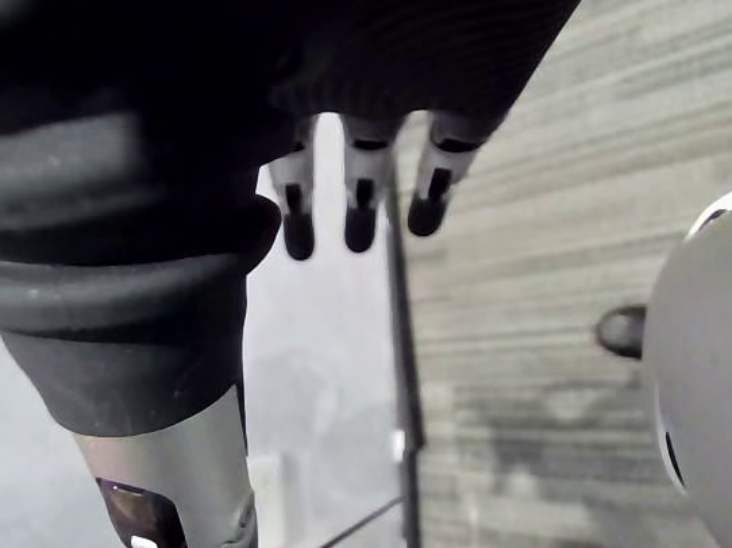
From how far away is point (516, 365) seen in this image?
0.584m

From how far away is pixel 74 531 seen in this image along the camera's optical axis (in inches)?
8.90

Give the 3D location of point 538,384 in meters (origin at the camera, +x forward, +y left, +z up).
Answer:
(0.566, -0.234, -0.150)

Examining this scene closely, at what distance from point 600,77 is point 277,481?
671 mm

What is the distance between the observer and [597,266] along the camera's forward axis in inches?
22.14

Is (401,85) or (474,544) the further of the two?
(474,544)

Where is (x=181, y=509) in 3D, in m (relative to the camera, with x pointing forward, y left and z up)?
(0.069, 0.033, -0.042)

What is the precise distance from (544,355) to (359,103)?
1.891 ft

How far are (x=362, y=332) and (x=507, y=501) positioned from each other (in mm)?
303

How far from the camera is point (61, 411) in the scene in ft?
0.193

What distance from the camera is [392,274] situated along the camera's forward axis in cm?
65.0

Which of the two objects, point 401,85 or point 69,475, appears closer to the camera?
point 401,85

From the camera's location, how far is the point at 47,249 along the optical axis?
1.84 inches

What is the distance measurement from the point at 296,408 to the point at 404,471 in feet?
0.828

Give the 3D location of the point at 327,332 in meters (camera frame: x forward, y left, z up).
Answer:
(0.476, 0.046, -0.068)

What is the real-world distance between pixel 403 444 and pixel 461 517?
5.14 inches

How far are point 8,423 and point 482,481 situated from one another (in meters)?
0.551

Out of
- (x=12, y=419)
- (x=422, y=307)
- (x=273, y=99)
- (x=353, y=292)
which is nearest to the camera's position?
(x=273, y=99)

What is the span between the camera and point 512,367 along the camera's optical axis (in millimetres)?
587

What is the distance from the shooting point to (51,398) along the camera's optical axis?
2.28 inches

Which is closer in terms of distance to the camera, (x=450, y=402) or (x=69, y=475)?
(x=69, y=475)

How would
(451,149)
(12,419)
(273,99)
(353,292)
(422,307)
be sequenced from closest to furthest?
(273,99) < (451,149) < (12,419) < (353,292) < (422,307)

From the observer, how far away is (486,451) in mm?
577
